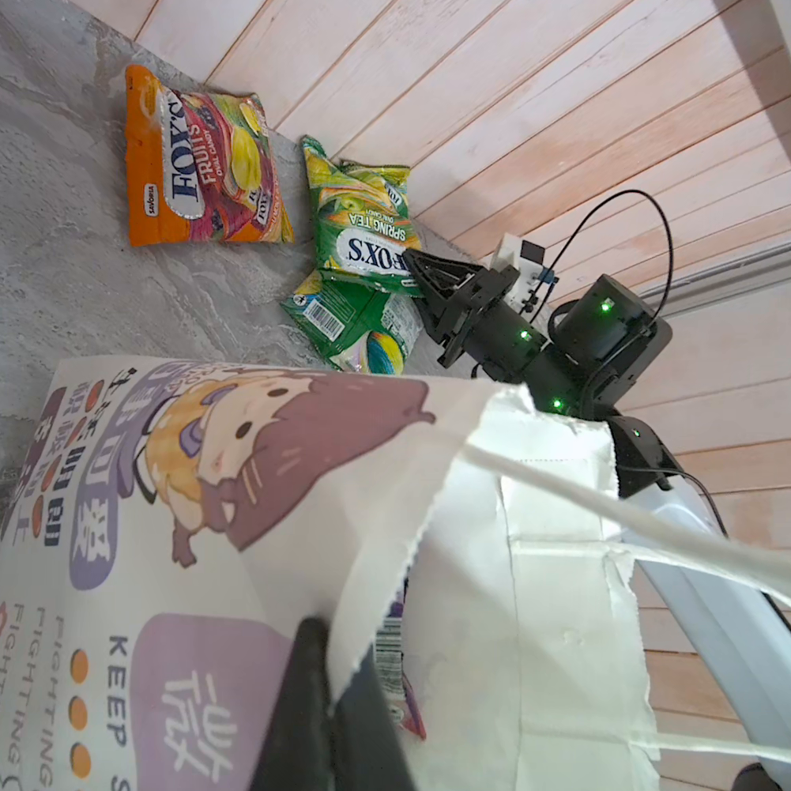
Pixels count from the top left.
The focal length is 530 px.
**To make the orange snack bump the barcoded green packet @ [362, 328] by a sideways shove, should the shove go leftward or rightward, as the camera sees it?**
rightward

**Which side of the image, right or left, is farther from the orange snack?**
right

